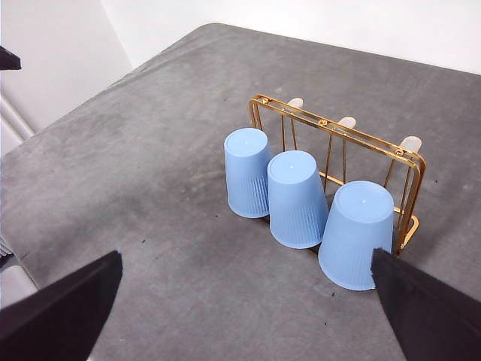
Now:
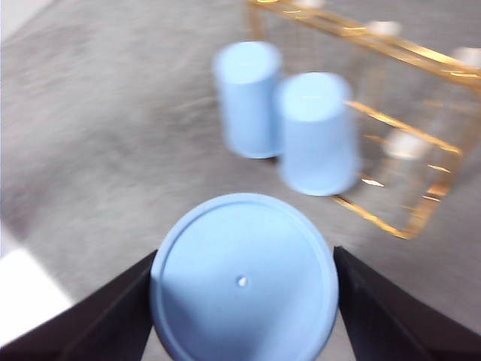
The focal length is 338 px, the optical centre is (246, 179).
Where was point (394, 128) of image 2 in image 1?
hidden
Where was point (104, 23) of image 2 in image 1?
[137, 113]
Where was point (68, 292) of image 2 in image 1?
hidden
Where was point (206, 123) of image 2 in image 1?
[212, 192]
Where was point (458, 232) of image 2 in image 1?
hidden
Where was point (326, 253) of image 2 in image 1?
moved
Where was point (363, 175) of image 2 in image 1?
hidden
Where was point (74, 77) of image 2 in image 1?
[106, 153]
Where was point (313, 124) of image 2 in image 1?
[290, 185]
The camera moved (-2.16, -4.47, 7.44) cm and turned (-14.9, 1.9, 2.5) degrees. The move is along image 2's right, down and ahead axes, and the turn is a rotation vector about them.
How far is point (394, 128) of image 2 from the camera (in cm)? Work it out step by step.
Same point in image 1: hidden, so can't triangulate
Depth ≈ 42.5 cm
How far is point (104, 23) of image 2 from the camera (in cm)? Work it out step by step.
Same point in image 1: (137, 113)
Lens distortion: small
Without the rotation = (137, 113) rotated by (14.9, -1.9, -2.5) degrees = (109, 19)
Parallax in x = 109 − 104 = 5 px, too small to triangulate
Depth ≈ 64.5 cm
